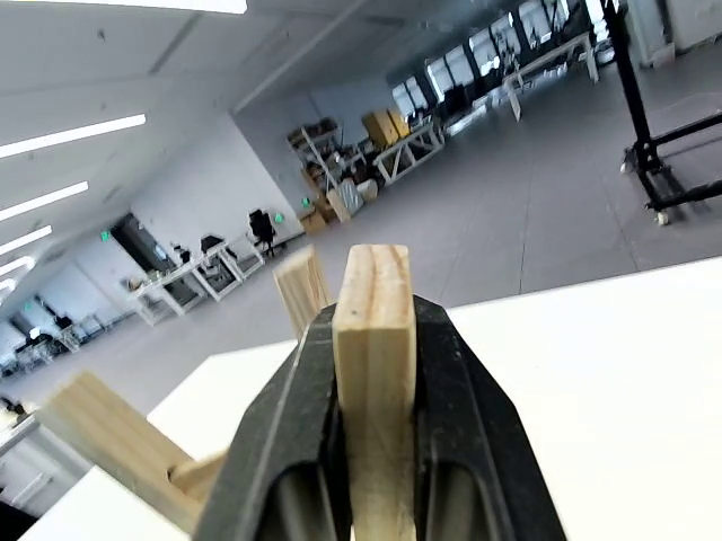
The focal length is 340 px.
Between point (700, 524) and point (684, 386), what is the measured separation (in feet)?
0.353

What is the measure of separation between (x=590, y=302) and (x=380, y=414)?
16.00 inches

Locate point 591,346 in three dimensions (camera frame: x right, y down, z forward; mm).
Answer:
(213, 58, 338)

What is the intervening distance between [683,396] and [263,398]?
32.7 cm

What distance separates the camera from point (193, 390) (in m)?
0.780

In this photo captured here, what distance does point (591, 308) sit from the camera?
1.248ft

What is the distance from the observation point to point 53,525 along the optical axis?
0.571m

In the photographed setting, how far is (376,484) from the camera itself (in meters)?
0.069

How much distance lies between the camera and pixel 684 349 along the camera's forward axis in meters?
0.287

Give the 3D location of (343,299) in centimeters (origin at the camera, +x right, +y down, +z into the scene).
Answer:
(-0.6, 0.2, 6.4)

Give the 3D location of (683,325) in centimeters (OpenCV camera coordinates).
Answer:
(27.7, 3.4, 30.6)

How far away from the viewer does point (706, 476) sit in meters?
0.210

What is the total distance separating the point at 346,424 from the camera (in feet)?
0.205

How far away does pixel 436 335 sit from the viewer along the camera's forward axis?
0.068 meters

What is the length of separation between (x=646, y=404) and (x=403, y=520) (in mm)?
285

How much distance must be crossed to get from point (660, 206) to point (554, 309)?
1644 millimetres

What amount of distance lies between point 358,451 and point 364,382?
0.016 m

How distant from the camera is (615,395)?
28.6 cm
